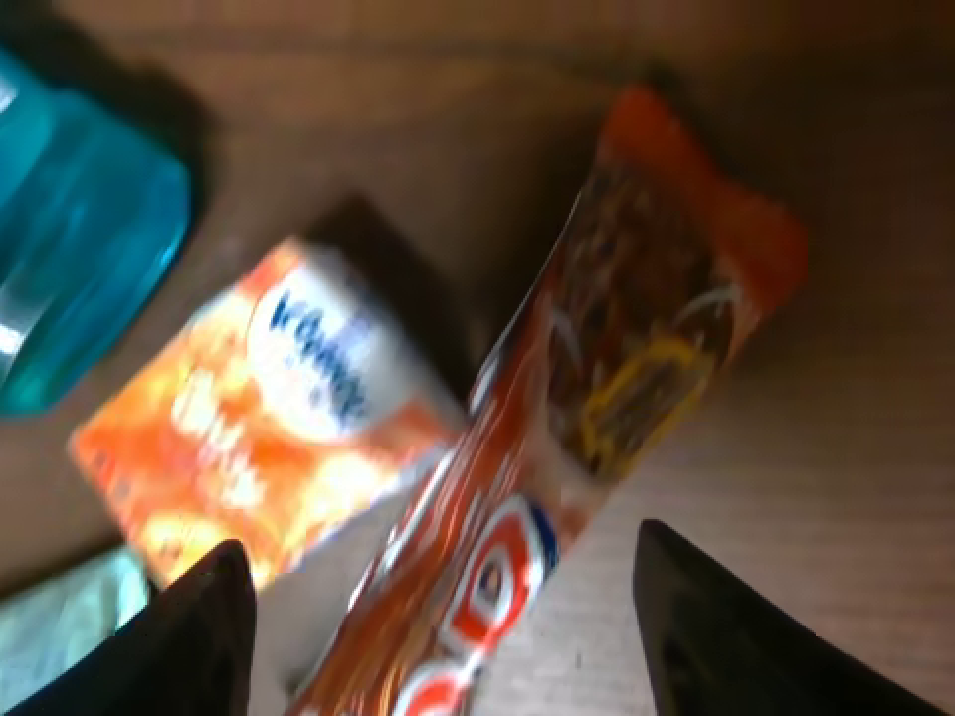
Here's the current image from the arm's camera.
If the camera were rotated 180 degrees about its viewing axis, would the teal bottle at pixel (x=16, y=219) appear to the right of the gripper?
Yes.
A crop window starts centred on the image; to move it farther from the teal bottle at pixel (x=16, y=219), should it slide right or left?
Right.
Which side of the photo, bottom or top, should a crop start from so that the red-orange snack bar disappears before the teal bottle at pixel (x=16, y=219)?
Bottom.
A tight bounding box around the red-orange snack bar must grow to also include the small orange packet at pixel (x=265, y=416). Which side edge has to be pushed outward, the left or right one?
Left.
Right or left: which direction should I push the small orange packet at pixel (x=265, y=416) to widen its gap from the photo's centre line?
Left.
